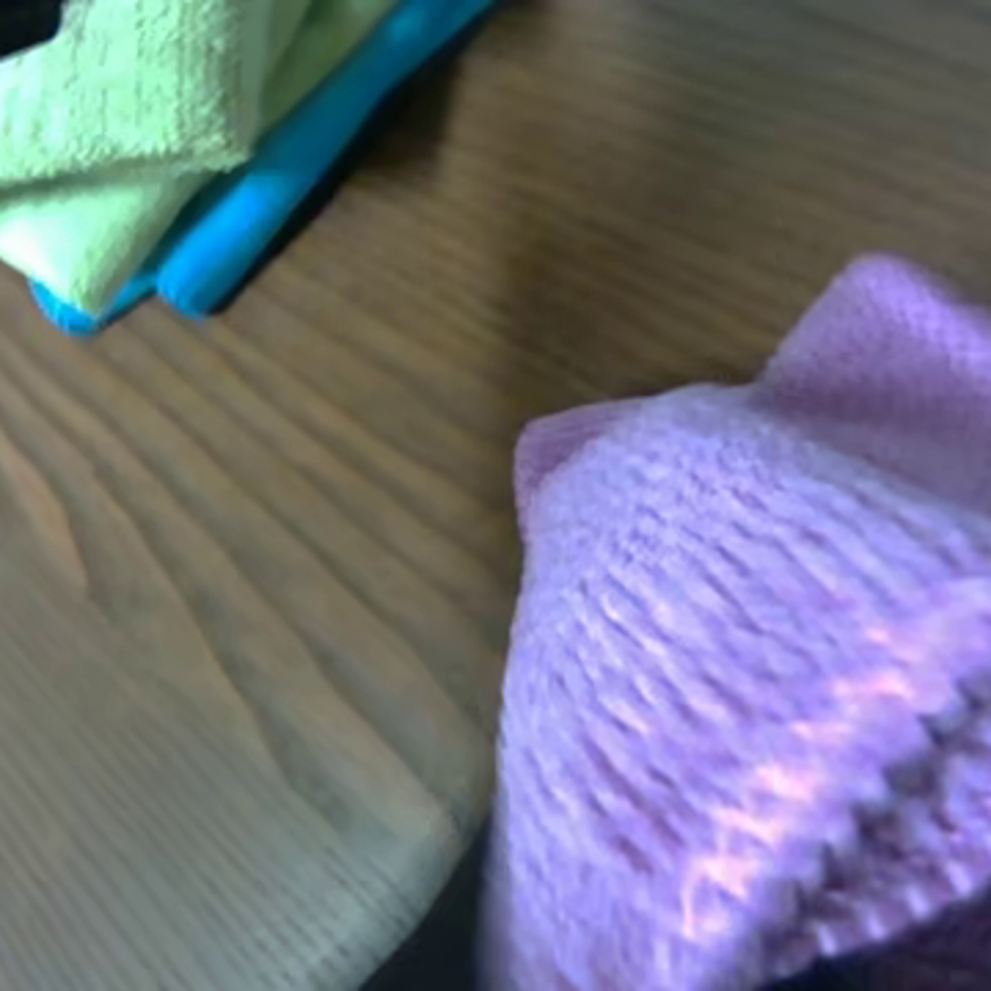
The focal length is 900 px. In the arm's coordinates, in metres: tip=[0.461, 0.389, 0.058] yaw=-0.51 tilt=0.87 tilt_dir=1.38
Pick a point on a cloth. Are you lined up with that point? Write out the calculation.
Cloth: pixel (130, 97)
Going straight down, the gripper lands at: (719, 832)
Offset right in the image ~ -0.099 m
Offset up in the image ~ 0.136 m
Image right, in the arm's axes = (cos(yaw), sin(yaw)) = (cos(-0.51), sin(-0.51)) = (0.873, -0.488)
Image up, in the arm's axes = (-sin(yaw), cos(yaw)) = (0.488, 0.873)
Move = offset right * image right + offset up * image up = -0.099 * (0.873, -0.488) + 0.136 * (0.488, 0.873) = (-0.020, 0.167) m
Target = tip + move = (0.461, 0.389) + (-0.020, 0.167) = (0.441, 0.556) m
Distance to move = sqrt((-0.020)**2 + 0.167**2) = 0.168 m
Lined up (within 0.02 m)? 0.168 >= 0.02, so no
